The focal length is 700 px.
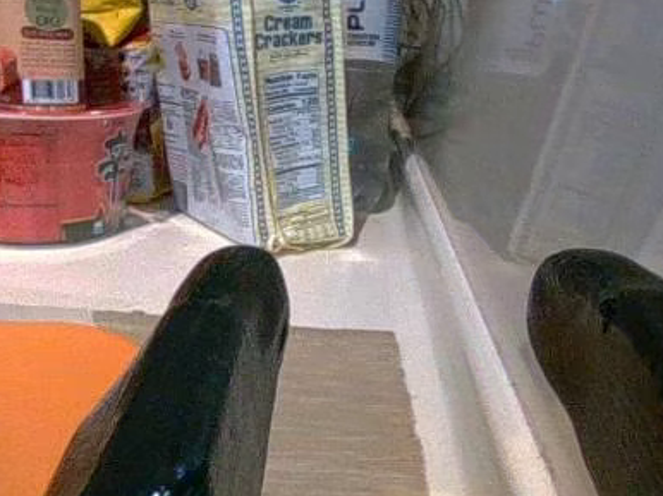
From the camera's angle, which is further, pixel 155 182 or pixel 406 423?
pixel 155 182

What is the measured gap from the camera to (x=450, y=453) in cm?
23.4

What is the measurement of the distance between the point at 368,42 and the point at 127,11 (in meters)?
0.179

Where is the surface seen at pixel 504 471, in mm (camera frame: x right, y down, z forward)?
(47, 61, 188)

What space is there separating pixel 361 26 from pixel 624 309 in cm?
43.0

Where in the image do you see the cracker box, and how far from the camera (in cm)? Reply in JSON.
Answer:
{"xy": [253, 90], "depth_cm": 40.6}

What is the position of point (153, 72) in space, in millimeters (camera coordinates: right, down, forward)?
(-130, -128, 510)

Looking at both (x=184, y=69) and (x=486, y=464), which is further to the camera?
(x=184, y=69)

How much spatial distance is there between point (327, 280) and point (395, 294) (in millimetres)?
44

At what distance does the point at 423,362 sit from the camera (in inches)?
11.90

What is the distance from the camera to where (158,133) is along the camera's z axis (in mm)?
525

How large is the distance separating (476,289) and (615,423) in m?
0.211

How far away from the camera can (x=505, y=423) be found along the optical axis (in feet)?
0.664

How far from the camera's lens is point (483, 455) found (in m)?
0.207

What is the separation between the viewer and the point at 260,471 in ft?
0.280

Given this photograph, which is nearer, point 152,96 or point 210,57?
point 210,57

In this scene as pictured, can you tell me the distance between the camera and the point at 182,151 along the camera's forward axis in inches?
19.33

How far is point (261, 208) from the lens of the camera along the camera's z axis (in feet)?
1.416
